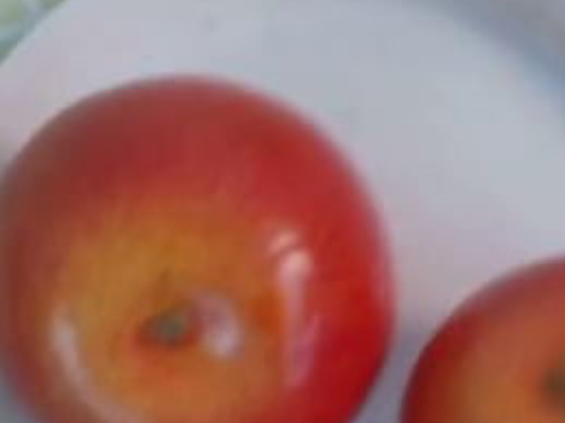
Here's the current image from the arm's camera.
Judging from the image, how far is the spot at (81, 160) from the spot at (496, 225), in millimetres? About 106 millimetres.
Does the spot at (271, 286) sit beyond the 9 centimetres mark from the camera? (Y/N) Y
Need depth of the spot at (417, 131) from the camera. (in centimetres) The spot at (417, 131) sits about 30.1 centimetres away.
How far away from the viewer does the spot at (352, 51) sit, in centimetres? 30.5 centimetres or so.
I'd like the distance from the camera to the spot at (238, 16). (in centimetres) Looks like 30.8 centimetres.
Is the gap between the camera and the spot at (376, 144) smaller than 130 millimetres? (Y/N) N
